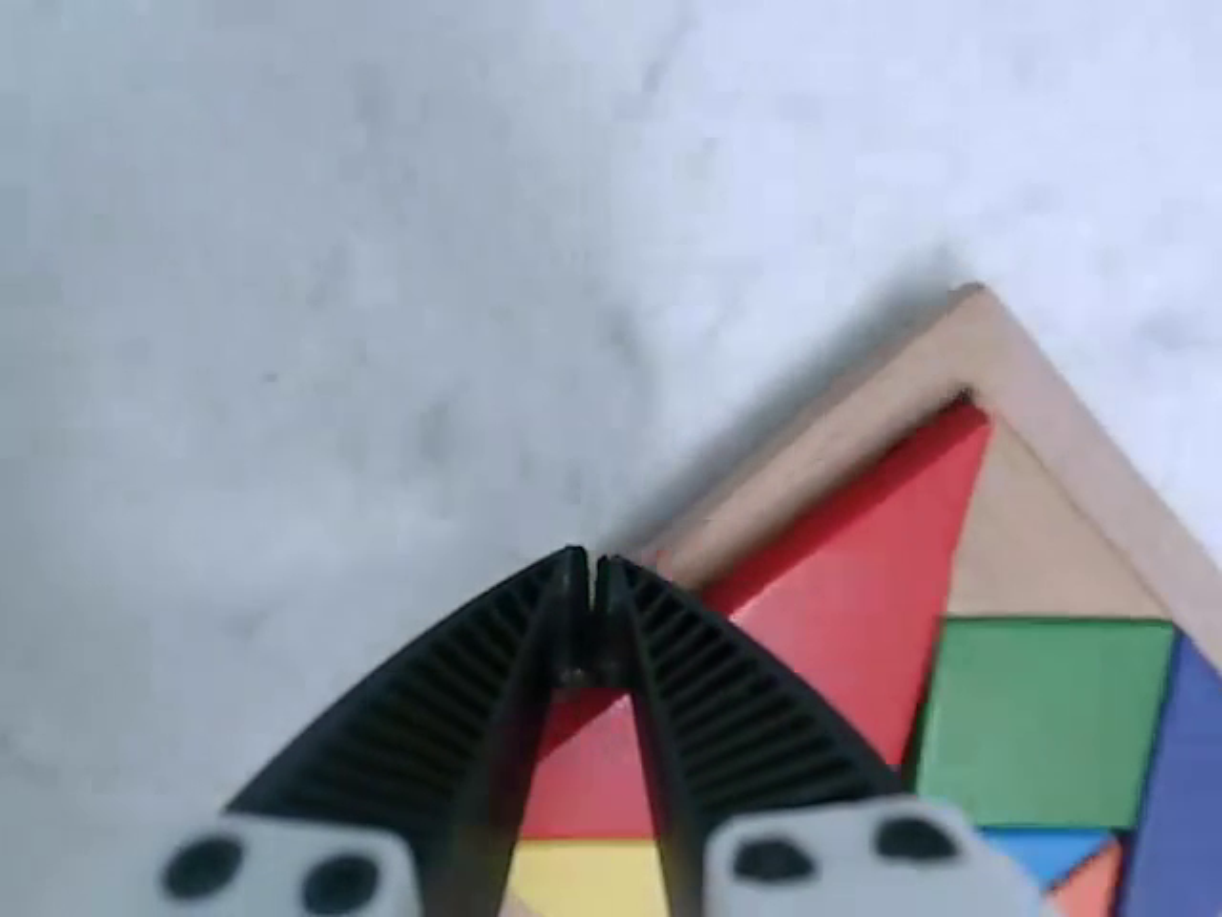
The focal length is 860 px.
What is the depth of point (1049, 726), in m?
0.136
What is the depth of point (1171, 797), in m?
0.139
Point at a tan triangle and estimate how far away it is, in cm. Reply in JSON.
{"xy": [1032, 554], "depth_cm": 12.9}
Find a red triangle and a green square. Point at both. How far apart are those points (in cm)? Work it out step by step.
Red triangle: at (852, 583), depth ≈ 12.7 cm
Green square: at (1047, 715), depth ≈ 13.6 cm
Offset in the image plane ≈ 3.9 cm
Depth offset = 13.6 − 12.7 = 0.9 cm
Straight-line distance = √(offset in the image plane² + depth offset²) = √(3.9² + 0.9²) = 4.0 cm
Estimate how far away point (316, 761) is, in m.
0.086
